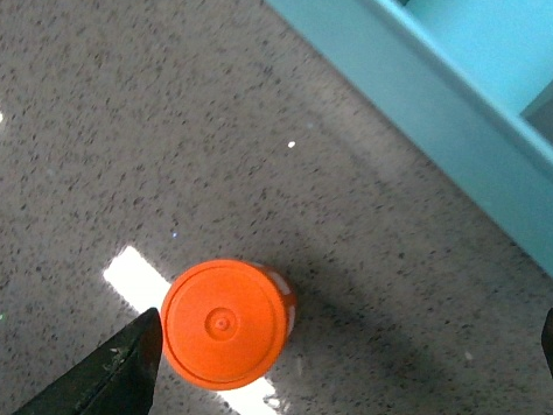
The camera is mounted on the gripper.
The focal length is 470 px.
- I'm trying to figure out if the point at x=501, y=189 or the point at x=351, y=300 is closer to the camera. Which?
- The point at x=501, y=189.
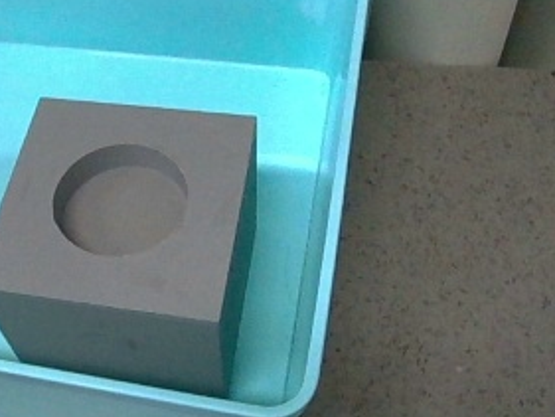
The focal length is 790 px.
- I'm trying to figure out if the point at x=478, y=91 or the point at x=32, y=174 is closer to the camera. Which?
- The point at x=32, y=174.
